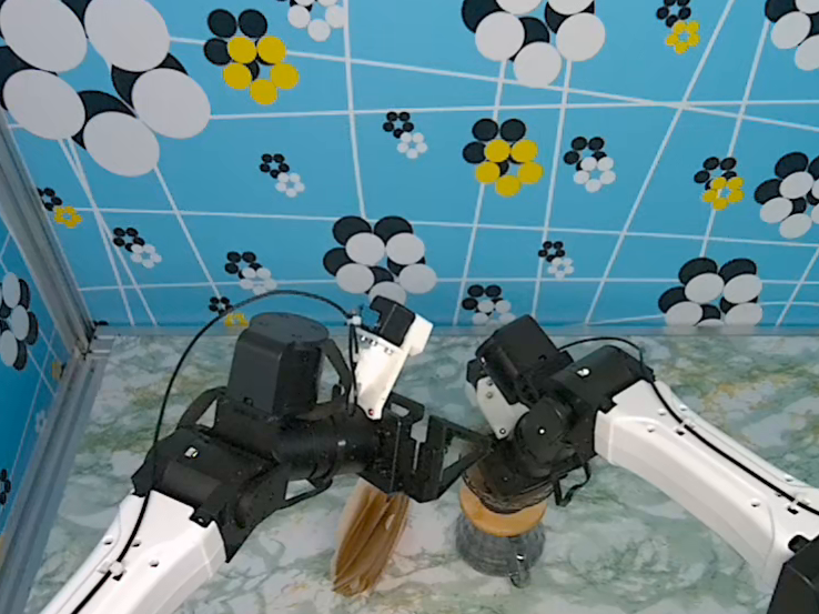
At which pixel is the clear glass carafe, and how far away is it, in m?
(515, 556), 0.901 m
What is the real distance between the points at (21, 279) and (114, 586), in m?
0.779
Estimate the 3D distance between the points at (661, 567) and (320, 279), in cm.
62.0
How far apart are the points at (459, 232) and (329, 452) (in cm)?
61.0
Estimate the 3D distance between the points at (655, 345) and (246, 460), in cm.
83.0
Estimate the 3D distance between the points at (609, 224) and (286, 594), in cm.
65.5
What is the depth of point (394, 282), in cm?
121.0
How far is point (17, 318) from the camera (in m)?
1.110
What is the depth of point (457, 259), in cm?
118.3
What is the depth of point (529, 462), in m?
0.775
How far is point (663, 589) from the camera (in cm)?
96.5
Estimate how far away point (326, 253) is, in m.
1.172
